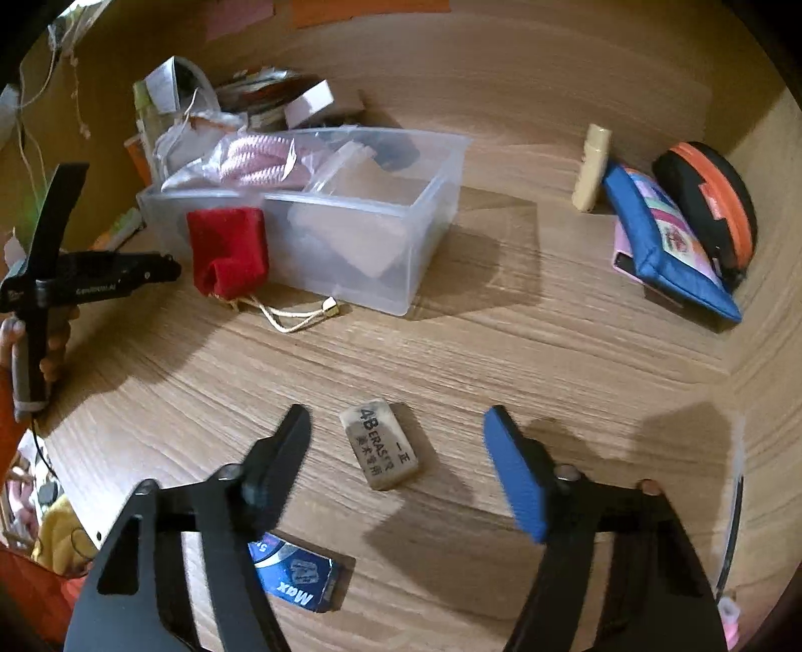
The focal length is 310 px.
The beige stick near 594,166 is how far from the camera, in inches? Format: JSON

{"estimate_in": 9.2}

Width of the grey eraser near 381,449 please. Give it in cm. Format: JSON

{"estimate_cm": 2.4}

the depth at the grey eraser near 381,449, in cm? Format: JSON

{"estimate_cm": 12.8}

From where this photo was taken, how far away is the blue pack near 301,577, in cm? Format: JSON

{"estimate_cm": 9.2}

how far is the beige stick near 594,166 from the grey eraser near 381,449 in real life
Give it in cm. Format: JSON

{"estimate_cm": 32.1}

